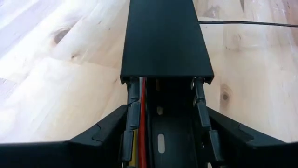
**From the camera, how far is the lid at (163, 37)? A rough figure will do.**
roughly 102 millimeters

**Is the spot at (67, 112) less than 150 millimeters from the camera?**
yes

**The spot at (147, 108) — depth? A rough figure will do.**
roughly 97 millimeters

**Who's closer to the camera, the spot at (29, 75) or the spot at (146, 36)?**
the spot at (146, 36)

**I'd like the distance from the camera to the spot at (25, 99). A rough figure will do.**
roughly 114 millimeters

